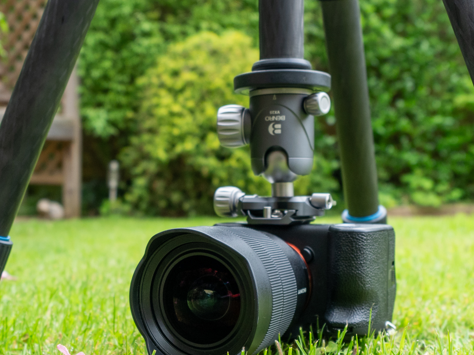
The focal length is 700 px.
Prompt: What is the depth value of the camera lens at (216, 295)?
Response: 45 cm from the camera.

